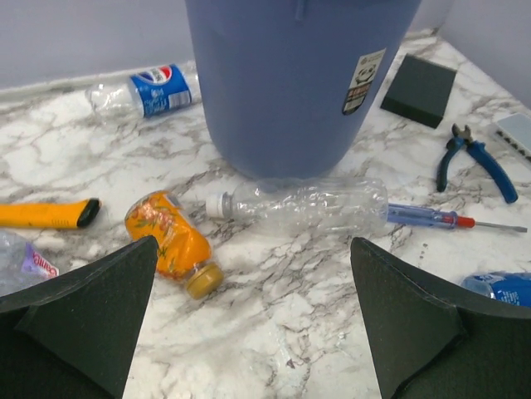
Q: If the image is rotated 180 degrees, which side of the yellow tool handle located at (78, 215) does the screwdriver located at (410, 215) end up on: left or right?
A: left
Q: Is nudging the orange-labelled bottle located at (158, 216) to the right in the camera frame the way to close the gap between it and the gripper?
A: yes
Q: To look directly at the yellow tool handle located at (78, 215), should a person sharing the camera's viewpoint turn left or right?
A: left
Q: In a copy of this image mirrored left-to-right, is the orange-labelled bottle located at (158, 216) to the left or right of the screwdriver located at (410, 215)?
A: right
